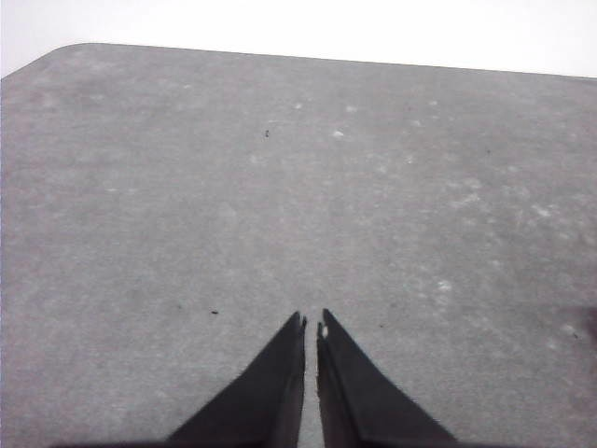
Along the viewing direction, how far away is the spot at [36, 310]?
25 centimeters
What's the range from the camera to the spot at [276, 390]?
8 centimeters
Camera distance of the spot at [255, 329]?
25 centimeters
depth from camera for the spot at [4, 143]
41 centimeters
